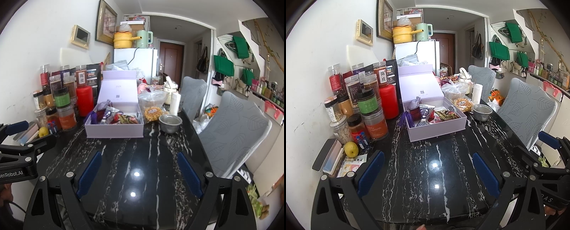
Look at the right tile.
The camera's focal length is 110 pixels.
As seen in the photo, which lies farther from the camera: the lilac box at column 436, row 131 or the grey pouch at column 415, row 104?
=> the grey pouch
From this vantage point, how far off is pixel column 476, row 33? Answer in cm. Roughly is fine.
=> roughly 174 centimetres
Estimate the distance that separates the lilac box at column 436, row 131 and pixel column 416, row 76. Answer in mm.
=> roughly 400 millimetres
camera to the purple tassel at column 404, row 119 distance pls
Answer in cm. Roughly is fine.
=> roughly 41 centimetres
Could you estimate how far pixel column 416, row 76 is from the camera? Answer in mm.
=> roughly 622 millimetres
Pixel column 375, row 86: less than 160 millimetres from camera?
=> nope
